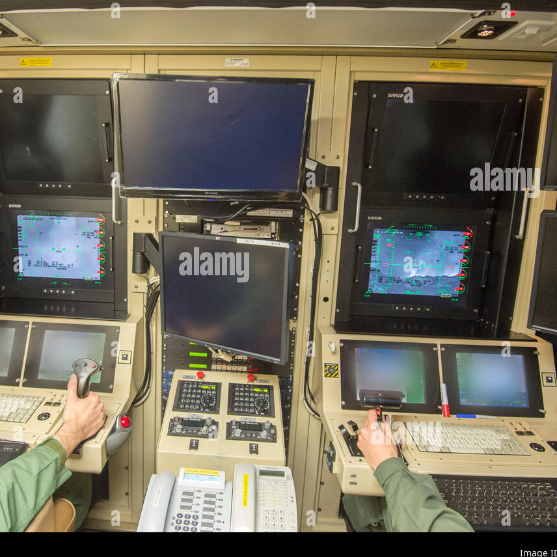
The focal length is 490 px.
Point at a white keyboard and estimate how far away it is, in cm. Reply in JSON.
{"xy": [464, 438], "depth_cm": 133.1}
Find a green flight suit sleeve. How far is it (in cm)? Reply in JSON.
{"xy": [416, 501], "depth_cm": 103.7}
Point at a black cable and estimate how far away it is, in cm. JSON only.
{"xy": [312, 306], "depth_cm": 160.9}
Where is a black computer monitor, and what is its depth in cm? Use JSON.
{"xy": [211, 135], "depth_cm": 129.8}
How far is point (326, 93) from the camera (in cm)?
147.0
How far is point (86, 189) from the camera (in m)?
1.63
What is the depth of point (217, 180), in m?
1.35
